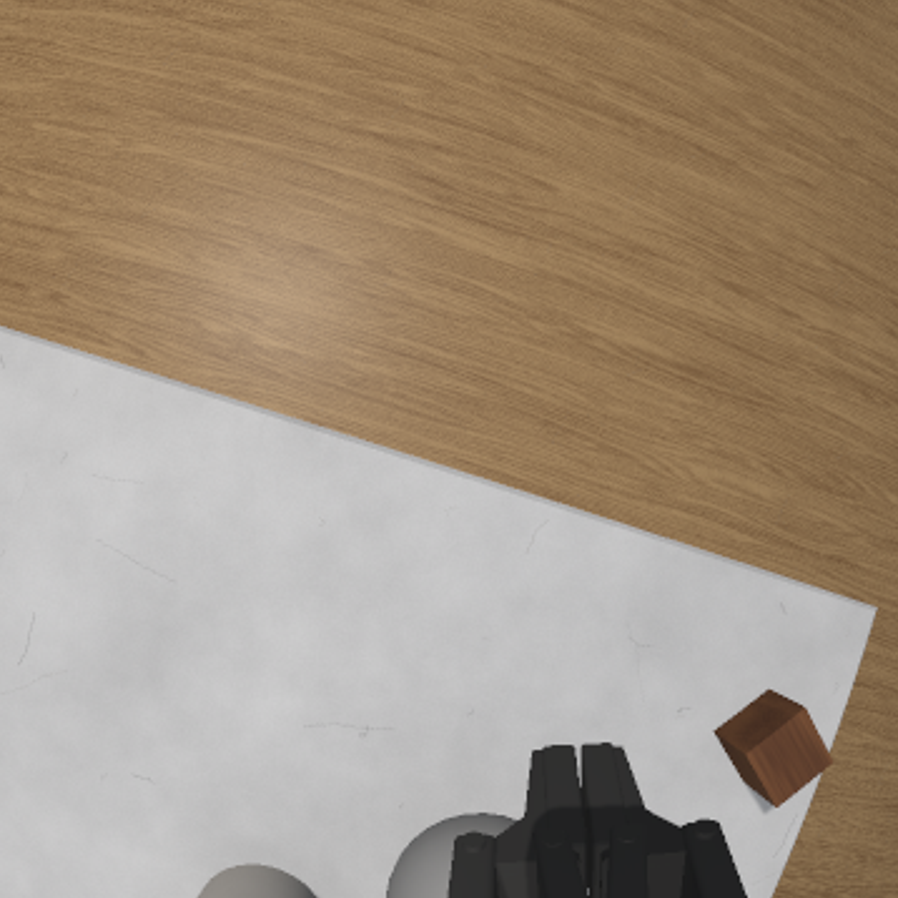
Operator: The spot at (99, 886), left of the hand or right of it?
Robot: Left
Operator: In end-effector terms, how much left/right and up/down until the tool tip points at the spot at (249, 462)?
Robot: Left by 10.5 centimetres and up by 5.3 centimetres
Operator: how far is the hand from the cube at (773, 746) at the finger tips
Robot: 11.9 centimetres
Operator: With 7.3 centimetres more along my pointing direction, would I still be short of the spot at (99, 886)? Write 1 for yes and 0 for no.
Robot: 0
Operator: Relative to the claw's center line in the wrist camera, how far up or down is the spot at (99, 886)?
Robot: Down by 9.9 centimetres
Operator: Distance from the end of the fingers to the spot at (144, 648), please.
Robot: 16.5 centimetres
